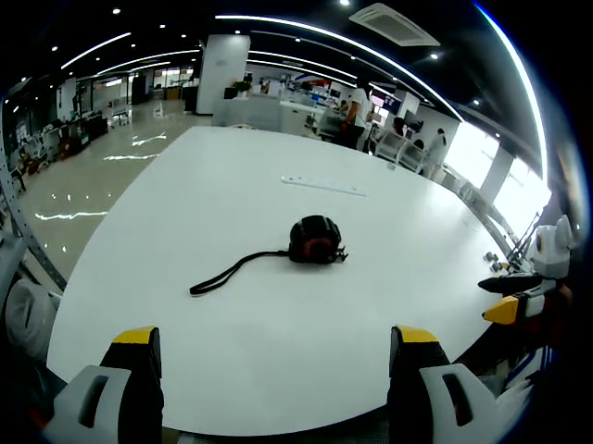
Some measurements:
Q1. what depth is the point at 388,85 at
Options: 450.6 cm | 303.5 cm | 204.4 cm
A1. 450.6 cm

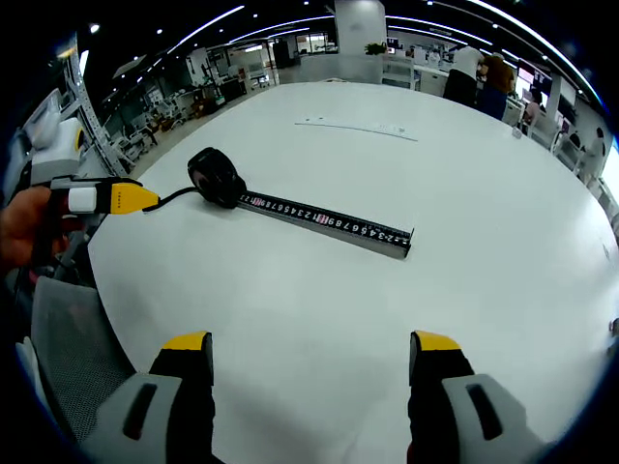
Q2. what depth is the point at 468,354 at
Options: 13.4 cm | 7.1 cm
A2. 13.4 cm

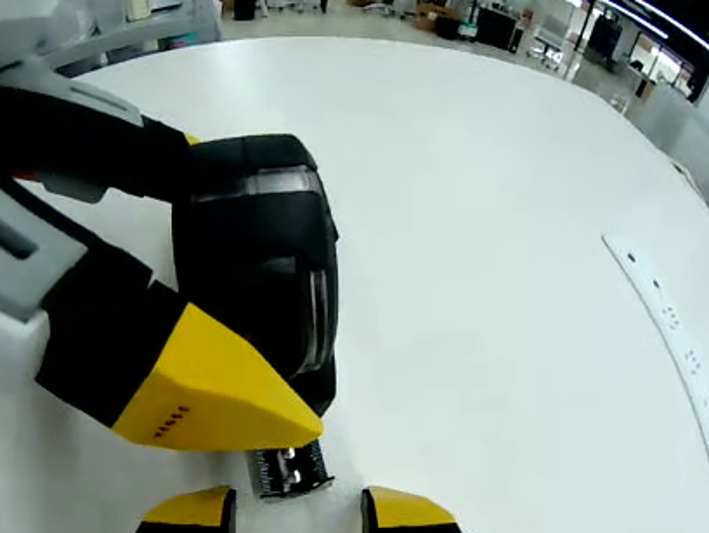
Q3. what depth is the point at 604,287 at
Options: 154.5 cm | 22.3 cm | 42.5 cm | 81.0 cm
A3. 22.3 cm

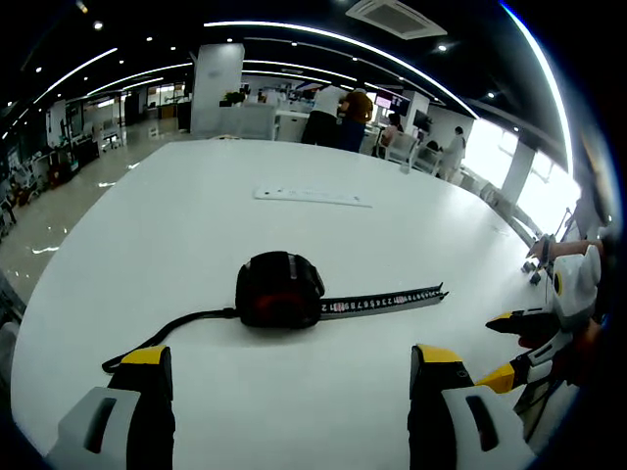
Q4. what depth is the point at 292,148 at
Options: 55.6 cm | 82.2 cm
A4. 82.2 cm

